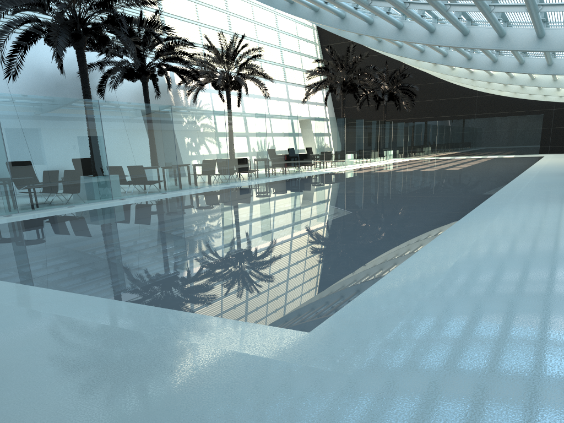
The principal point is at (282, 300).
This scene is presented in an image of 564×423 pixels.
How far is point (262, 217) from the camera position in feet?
30.5

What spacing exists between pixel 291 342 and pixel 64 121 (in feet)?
37.6

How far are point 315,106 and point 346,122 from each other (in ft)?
41.3

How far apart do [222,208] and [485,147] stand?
1193 inches

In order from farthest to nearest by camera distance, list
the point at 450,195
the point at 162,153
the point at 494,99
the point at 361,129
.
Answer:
the point at 494,99 → the point at 361,129 → the point at 162,153 → the point at 450,195

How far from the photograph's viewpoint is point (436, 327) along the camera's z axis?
334 centimetres

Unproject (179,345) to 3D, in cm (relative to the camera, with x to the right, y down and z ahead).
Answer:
(-69, 30, 322)

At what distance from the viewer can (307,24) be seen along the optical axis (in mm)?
38286

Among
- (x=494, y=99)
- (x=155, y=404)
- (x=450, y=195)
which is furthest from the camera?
(x=494, y=99)

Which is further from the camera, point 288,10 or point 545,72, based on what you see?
point 545,72

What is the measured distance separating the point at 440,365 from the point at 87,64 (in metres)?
21.0

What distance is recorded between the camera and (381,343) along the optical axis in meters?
3.11

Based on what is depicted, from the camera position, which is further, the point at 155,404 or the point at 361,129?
the point at 361,129

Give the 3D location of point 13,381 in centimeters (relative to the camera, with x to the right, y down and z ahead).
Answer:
(-157, 47, 280)

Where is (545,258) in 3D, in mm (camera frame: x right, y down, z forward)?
(2810, -457, 5121)

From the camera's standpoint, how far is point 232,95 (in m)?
28.9

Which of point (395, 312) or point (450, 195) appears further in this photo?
point (450, 195)

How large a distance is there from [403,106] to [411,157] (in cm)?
427

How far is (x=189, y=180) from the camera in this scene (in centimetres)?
1637

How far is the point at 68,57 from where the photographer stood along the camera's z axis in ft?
64.3

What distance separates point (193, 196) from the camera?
46.9 ft

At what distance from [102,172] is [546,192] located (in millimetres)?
11312

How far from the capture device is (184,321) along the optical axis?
3777 mm
